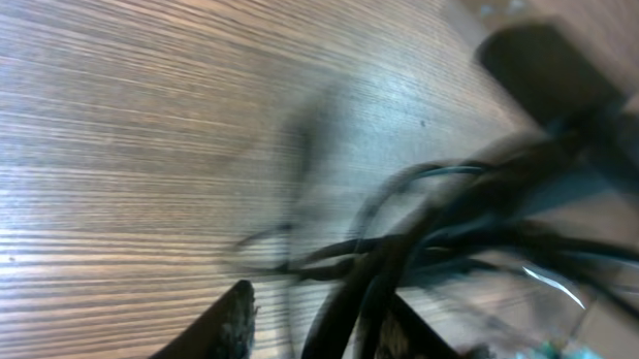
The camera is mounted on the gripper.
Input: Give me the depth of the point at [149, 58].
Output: 16.3 cm
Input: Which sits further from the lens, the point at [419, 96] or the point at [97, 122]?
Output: the point at [419, 96]
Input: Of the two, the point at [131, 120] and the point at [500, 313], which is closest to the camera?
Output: the point at [131, 120]
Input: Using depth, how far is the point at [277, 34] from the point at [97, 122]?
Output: 10.4 cm
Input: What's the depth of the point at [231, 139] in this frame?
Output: 20.0 cm
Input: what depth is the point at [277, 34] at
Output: 18.7 cm
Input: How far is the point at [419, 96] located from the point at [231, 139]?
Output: 14.4 cm
